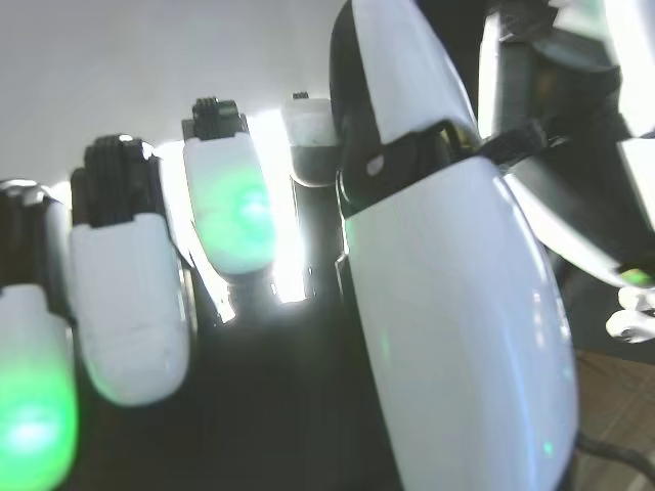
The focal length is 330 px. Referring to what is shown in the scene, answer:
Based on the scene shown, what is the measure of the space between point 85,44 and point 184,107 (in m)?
0.120

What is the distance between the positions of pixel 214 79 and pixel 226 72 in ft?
0.065

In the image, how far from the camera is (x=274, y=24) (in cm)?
43.6

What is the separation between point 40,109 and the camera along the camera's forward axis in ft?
1.124

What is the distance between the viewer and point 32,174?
0.364 m

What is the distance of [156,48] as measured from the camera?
0.377 metres

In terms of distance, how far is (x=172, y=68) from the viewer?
0.396 meters

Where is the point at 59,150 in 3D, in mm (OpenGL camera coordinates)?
(-319, 133, -369)

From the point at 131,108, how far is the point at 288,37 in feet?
0.772

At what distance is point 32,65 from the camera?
0.322 metres

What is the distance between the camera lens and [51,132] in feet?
1.172

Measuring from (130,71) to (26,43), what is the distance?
0.099 m

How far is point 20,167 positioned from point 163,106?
0.580 feet

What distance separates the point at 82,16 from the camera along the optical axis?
0.327 m

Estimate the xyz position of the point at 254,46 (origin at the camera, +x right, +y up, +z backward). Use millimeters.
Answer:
(-103, 296, -436)

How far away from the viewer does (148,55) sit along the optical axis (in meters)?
0.376

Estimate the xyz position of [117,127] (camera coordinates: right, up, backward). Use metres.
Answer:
(-0.262, 0.167, -0.390)
